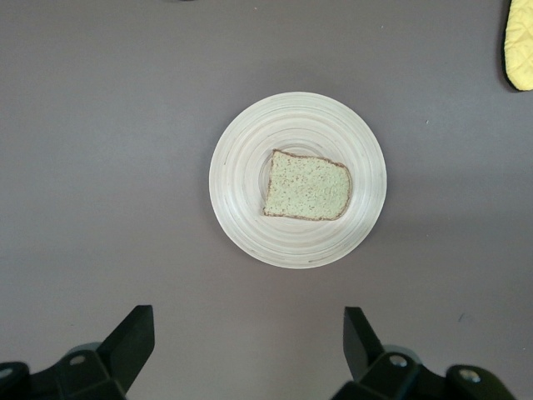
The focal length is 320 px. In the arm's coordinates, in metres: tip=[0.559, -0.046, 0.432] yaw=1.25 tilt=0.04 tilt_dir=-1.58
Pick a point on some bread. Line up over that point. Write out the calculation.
Bread: pixel (310, 187)
Going straight down, the gripper lands at: (271, 215)
Error right in the picture ~ 0.068 m
Error up in the picture ~ 0.048 m
Picture right, in the arm's axes = (cos(yaw), sin(yaw)) = (cos(1.25), sin(1.25)) = (0.315, 0.949)
Picture up, in the arm's axes = (-sin(yaw), cos(yaw)) = (-0.949, 0.315)
Move = error right * picture right + error up * picture up = 0.068 * (0.315, 0.949) + 0.048 * (-0.949, 0.315) = (-0.024, 0.080) m
Target = tip + move = (0.559, -0.046) + (-0.024, 0.080) = (0.535, 0.034) m
Distance to move = sqrt((-0.024)**2 + 0.080**2) = 0.084 m
Already lined up (within 0.02 m)? 0.084 >= 0.02, so no
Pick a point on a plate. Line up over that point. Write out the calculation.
Plate: pixel (306, 124)
Going straight down, the gripper lands at: (271, 215)
Error right in the picture ~ 0.061 m
Error up in the picture ~ 0.157 m
Picture right, in the arm's axes = (cos(yaw), sin(yaw)) = (cos(1.25), sin(1.25)) = (0.315, 0.949)
Picture up, in the arm's axes = (-sin(yaw), cos(yaw)) = (-0.949, 0.315)
Move = error right * picture right + error up * picture up = 0.061 * (0.315, 0.949) + 0.157 * (-0.949, 0.315) = (-0.130, 0.107) m
Target = tip + move = (0.559, -0.046) + (-0.130, 0.107) = (0.429, 0.061) m
Distance to move = sqrt((-0.130)**2 + 0.107**2) = 0.168 m
Already lined up (within 0.02 m)? 0.168 >= 0.02, so no
